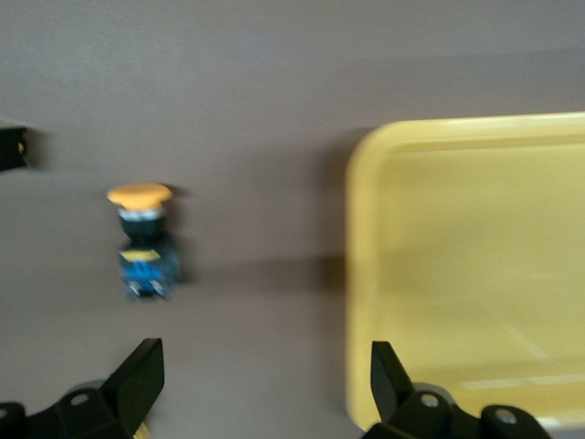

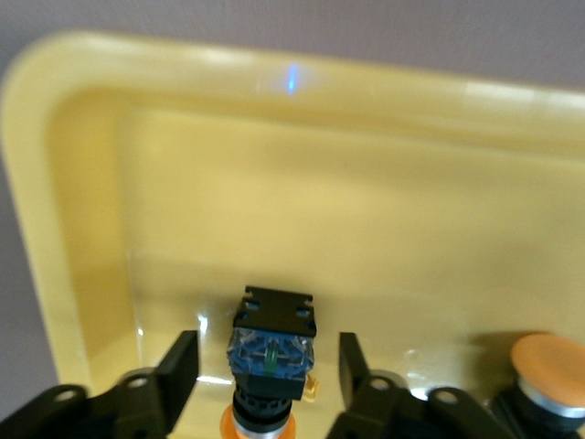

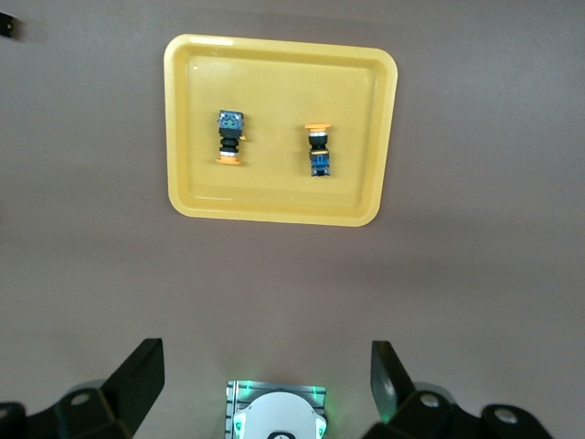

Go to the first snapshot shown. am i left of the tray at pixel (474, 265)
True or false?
True.

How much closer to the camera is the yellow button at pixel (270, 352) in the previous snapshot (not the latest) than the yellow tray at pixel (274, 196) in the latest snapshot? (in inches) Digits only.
17.3

